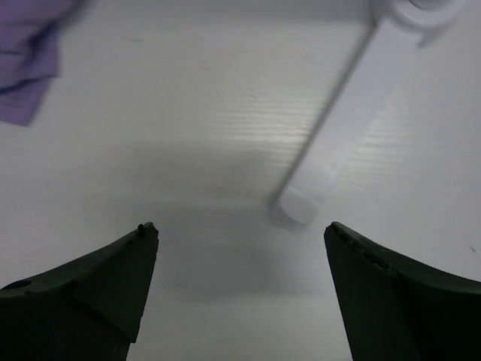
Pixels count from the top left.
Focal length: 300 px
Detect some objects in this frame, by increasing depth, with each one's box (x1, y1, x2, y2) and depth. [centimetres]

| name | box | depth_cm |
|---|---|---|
| white plastic handle | [275, 0, 464, 225] | 19.4 |
| purple cloth | [0, 0, 80, 126] | 20.9 |

